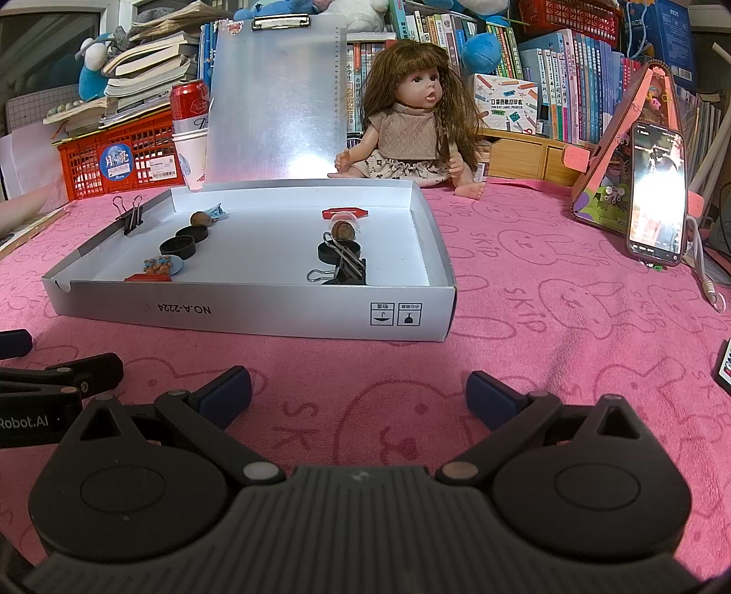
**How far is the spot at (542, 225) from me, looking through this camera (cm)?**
From the viewpoint of this photo, the spot at (542, 225) is 36.3 cm away.

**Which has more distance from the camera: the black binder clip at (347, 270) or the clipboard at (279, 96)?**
Looking at the clipboard at (279, 96) and the black binder clip at (347, 270), the one further back is the clipboard.

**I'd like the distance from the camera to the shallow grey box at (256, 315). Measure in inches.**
The estimated depth of the shallow grey box at (256, 315) from the camera is 7.1 in.

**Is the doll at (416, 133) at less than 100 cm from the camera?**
yes

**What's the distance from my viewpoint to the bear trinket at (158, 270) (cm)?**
From the viewpoint of this photo, the bear trinket at (158, 270) is 23.7 cm away.

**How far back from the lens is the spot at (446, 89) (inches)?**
The z-distance from the camera to the spot at (446, 89) is 16.5 in.

